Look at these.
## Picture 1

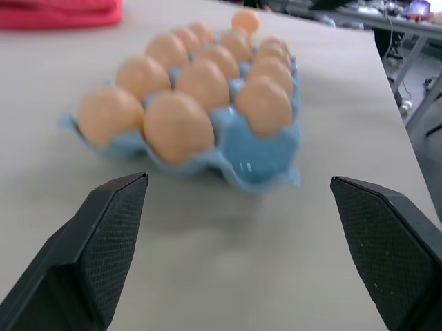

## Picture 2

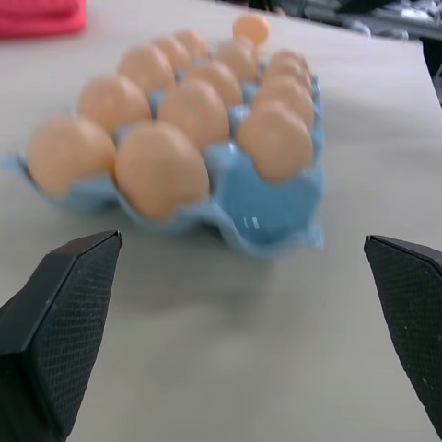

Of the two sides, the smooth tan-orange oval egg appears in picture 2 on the left.
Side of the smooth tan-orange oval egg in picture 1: left.
